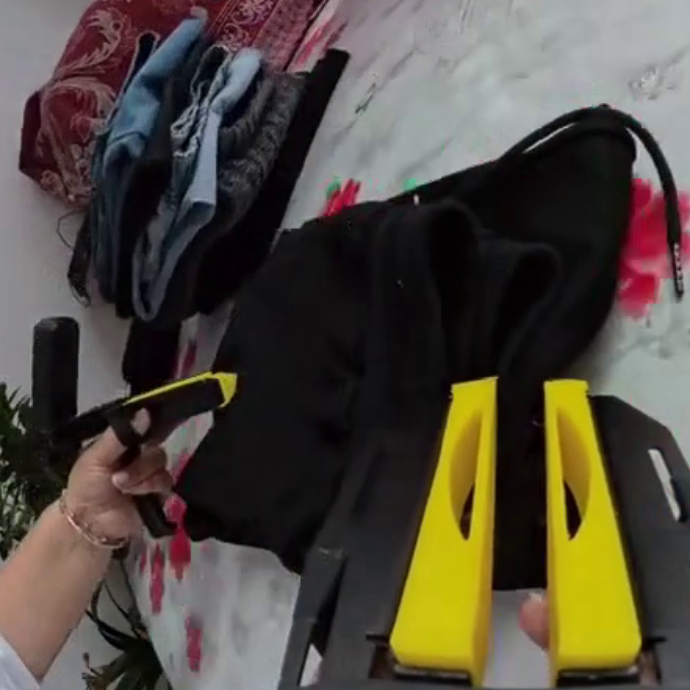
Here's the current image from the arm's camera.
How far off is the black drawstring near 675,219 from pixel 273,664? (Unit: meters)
Estimated: 0.439 m.

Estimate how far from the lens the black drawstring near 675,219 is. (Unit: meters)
Somewhere near 0.147 m.

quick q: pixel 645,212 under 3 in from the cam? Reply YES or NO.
NO

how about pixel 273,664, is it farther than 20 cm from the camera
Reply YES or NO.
YES

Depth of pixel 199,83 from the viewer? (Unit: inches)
Around 19.6 in.

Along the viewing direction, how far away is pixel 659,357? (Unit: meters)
It's about 0.141 m away.

